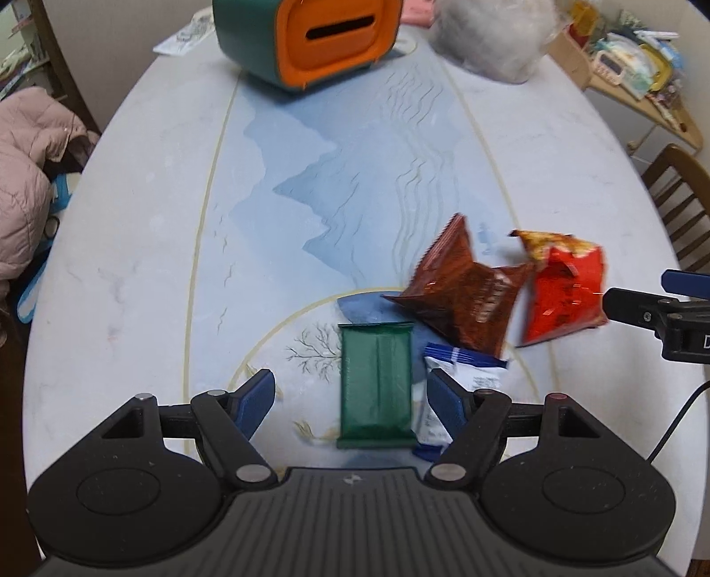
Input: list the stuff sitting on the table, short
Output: Four small packets, a green and orange box, a clear plastic bag, something pink, some paper
Input: Which is the far one, the green packet @ x=375, y=386 or the spot at pixel x=288, y=502?
Output: the green packet @ x=375, y=386
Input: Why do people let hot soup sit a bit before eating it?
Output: So it cools enough not to burn their mouth.
Input: Let me know the depth of the spot at pixel x=385, y=122. Report lengths in meters.
Output: about 0.330 m
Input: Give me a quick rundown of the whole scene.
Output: The wrist camera looks down at a pale table with a blue landscape-style pattern, with the black gripper in the foreground. A few small packets lie near the middle, and a green and orange box sits at the far end. There's a cluttered wooden surface at the back right and a pale pink puffy jacket off to the left.
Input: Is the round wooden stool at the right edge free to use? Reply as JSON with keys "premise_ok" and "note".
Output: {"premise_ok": false, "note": "The wooden seat at the right edge is a chair with a slatted back, not a round stool."}
